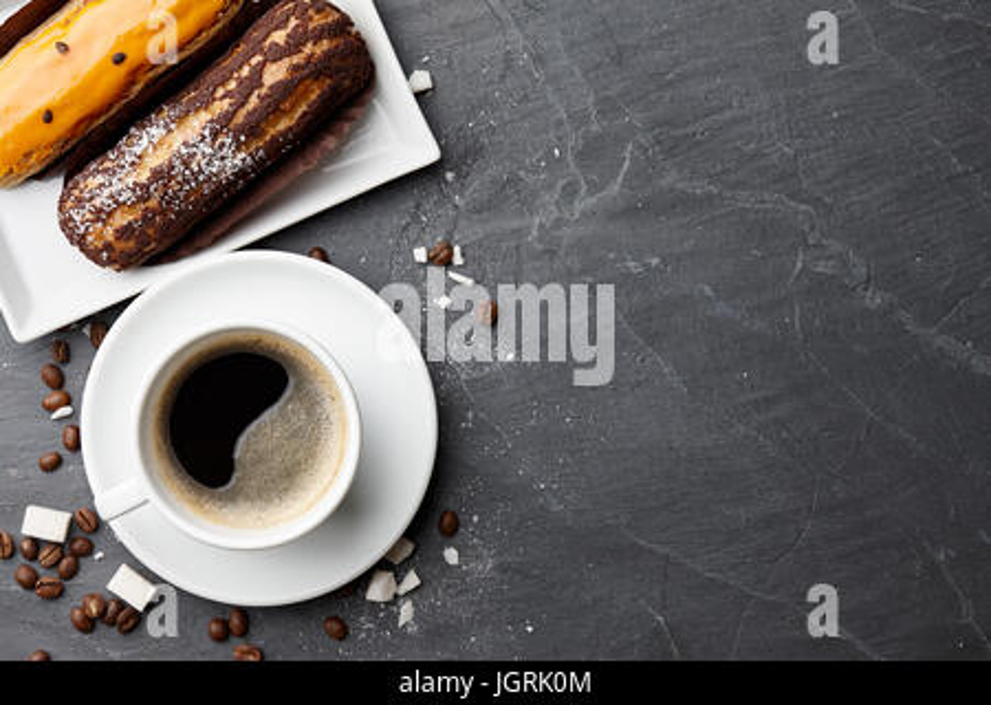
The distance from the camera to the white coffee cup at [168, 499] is 65.6 cm.
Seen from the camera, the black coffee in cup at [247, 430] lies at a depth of 69.0 cm.
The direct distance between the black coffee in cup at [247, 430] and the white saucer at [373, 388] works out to 5.5 cm.
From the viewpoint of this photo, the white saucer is 69.7 cm away.
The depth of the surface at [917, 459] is 74.4 cm.
